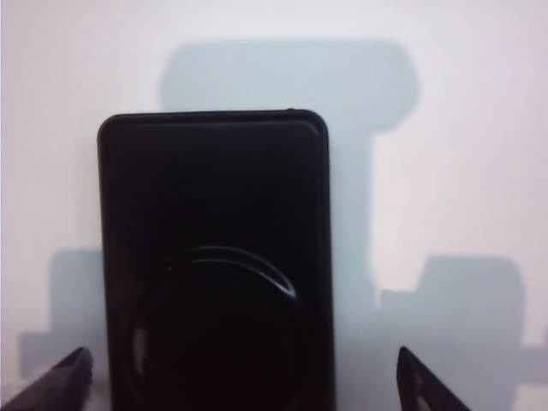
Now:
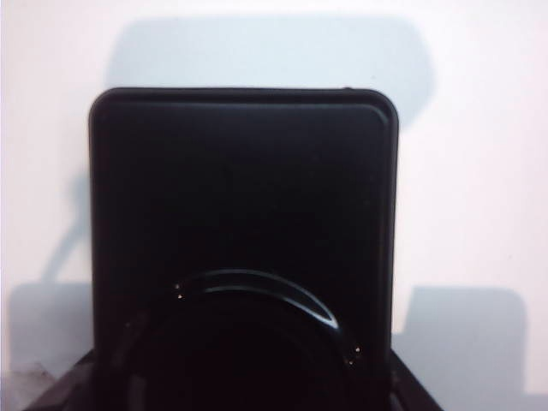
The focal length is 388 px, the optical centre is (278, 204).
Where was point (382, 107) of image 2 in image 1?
[314, 123]
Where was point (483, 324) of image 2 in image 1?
[413, 290]
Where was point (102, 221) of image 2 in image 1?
[113, 213]
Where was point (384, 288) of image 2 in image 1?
[323, 258]
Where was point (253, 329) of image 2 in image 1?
[224, 289]
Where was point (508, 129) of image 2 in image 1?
[425, 136]
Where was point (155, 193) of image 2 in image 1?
[151, 190]
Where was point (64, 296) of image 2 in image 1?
[84, 275]
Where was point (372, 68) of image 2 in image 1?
[318, 92]
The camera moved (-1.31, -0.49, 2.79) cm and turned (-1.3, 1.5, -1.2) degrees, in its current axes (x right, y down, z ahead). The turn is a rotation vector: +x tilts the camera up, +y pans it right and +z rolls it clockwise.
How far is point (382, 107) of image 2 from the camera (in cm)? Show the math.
Match in image 1: (314, 123)
Lens distortion: small
Without the rotation = (314, 123) rotated by (1.3, -1.5, 1.2) degrees = (306, 115)
Parallax in x = 306 - 382 = -76 px
Pixels from centre = 306 - 278 = 28 px
Depth = (focal length * move right - pixels from centre * move ahead) / parallax = (388 * (-1.31) - 28 * 2.79) / (-76) = (-508.28 - 78.12) / (-76) = -586.4 / (-76) = 7.7 cm
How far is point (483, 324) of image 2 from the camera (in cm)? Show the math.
Match in image 1: (413, 290)
Lens distortion: small
Without the rotation = (413, 290) rotated by (1.3, -1.5, 1.2) degrees = (399, 283)
Parallax in x = 399 - 483 = -84 px
Pixels from centre = 399 - 278 = 121 px
Depth = (focal length * move right - pixels from centre * move ahead) / parallax = (388 * (-1.31) - 121 * 2.79) / (-84) = (-508.28 - 337.59) / (-84) = -845.87 / (-84) = 10.1 cm
